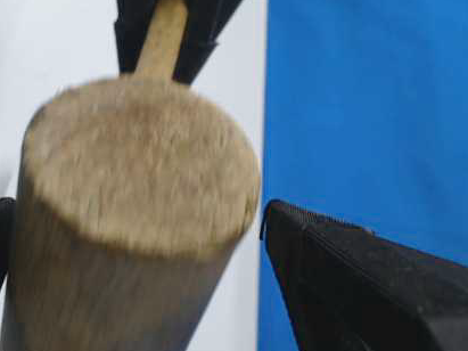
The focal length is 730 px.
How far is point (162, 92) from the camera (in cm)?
12.5
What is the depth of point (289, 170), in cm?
43.1
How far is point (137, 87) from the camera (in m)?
0.126
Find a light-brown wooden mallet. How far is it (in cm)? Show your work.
Position in the image: (139, 188)
Opposite edges: (17, 200), (248, 226)
Span in the image = √((248 - 17)² + (226 - 200)²) = 232 px
Physical span ≈ 3.7 cm
Distance from the camera = focal length · physical span / span in the image = 730 · 3.7 / 232 = 11.6 cm
